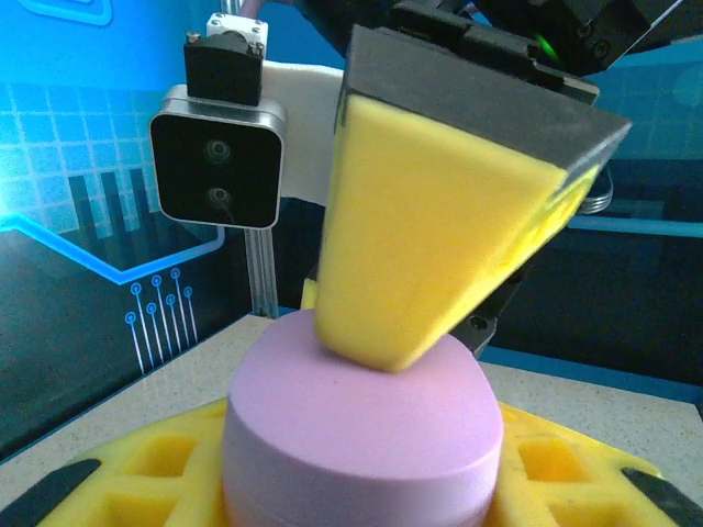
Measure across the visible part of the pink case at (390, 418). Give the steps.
Real size ≈ 3.7 cm
Edges: (225, 418), (501, 418)
Size in the image = 501 − 225 = 276 px
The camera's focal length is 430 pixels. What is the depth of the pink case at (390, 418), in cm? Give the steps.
Distance from the camera = focal length × real size / size in the image = 430 × 3.7 / 276 = 5.8 cm
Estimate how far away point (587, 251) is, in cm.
59.8
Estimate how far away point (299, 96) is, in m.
0.13
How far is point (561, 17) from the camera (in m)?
0.15
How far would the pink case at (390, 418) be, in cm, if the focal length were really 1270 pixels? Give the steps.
Distance from the camera = focal length × real size / size in the image = 1270 × 3.7 / 276 = 17.0 cm
